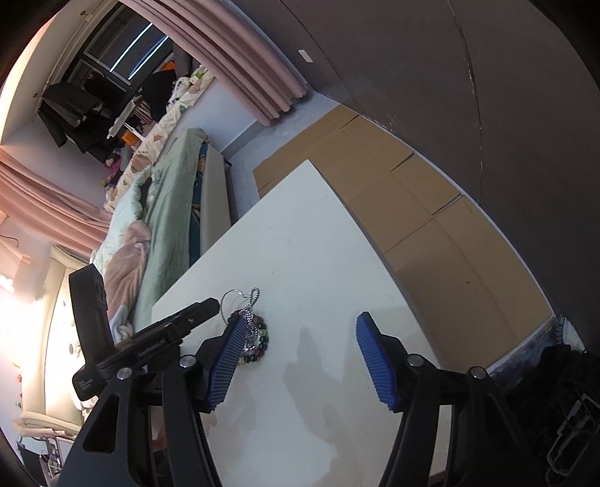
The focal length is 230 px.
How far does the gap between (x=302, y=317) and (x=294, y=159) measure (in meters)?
1.097

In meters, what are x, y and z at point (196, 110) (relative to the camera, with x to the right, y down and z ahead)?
(-0.745, -1.050, 1.293)

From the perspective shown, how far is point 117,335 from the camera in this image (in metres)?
0.419

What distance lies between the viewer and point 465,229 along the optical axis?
0.531m

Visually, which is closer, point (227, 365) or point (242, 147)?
point (227, 365)

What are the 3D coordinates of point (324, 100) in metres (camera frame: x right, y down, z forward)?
(0.165, -1.031, 1.267)

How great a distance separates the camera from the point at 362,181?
32.28 inches

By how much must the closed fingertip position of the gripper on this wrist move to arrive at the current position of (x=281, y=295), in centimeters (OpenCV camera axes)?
(-2.1, 0.4, 10.7)

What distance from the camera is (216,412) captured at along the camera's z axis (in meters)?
0.221

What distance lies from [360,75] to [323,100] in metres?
0.749

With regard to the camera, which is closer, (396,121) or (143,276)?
(143,276)

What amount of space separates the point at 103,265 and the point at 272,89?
1.469 metres

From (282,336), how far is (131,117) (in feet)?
8.628

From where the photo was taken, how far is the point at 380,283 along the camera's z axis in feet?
0.579

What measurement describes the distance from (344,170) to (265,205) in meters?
0.693

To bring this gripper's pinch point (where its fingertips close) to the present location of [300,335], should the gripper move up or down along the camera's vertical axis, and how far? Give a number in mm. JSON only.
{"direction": "down", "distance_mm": 36}

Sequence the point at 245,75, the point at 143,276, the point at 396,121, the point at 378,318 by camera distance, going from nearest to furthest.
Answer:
the point at 378,318 < the point at 143,276 < the point at 396,121 < the point at 245,75

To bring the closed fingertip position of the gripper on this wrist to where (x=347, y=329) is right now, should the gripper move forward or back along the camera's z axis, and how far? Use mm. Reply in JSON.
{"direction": "forward", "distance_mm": 50}

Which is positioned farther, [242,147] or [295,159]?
[242,147]

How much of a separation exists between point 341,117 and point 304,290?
1.179 m

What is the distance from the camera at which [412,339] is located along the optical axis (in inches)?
5.65

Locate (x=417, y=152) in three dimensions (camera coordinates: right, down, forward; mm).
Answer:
(440, -392, 722)

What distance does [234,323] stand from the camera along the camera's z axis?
0.099 meters

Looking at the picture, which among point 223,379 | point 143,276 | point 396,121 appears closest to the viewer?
point 223,379

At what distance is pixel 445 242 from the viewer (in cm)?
55.7

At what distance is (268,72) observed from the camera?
3.783 feet

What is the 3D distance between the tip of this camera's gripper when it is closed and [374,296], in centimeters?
7.5
